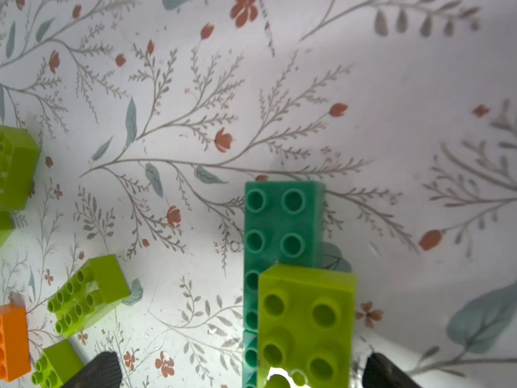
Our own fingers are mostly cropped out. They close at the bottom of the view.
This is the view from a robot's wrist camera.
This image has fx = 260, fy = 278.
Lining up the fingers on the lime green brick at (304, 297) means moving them 2.0 centimeters right and 3.0 centimeters up.
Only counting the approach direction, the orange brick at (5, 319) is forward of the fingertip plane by 11.8 centimeters.
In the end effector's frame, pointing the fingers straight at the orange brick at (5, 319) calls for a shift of 23.1 centimeters left and 10.0 centimeters down.
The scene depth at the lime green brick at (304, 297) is 8.5 centimeters.
